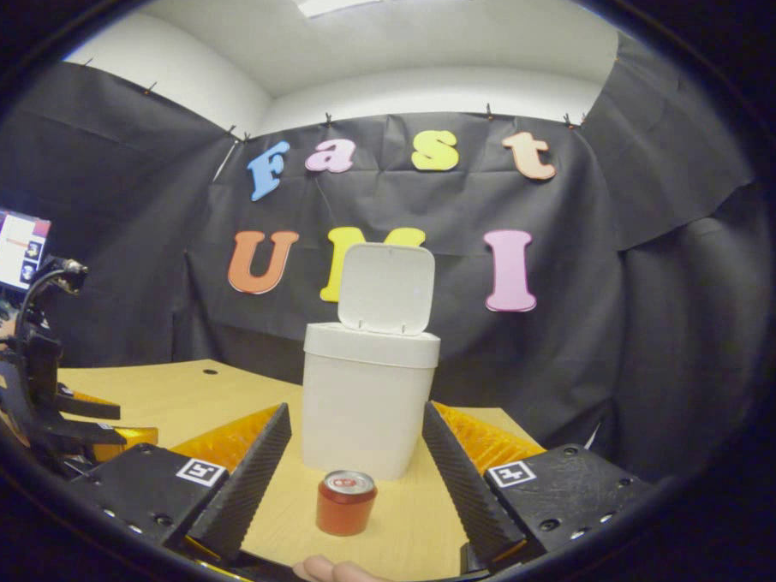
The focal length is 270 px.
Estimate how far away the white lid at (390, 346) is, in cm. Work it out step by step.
True span: about 19.3 cm
Edge pixels: (304, 337), (437, 352)
Apparent span = sqrt((437 - 304)^2 + (352 - 337)^2) = 134 px
Distance from the camera = focal length * true span / apparent span = 270 * 19.3 / 134 = 38.9 cm
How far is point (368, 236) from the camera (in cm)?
97.7
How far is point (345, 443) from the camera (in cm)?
36.3
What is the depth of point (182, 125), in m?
0.94
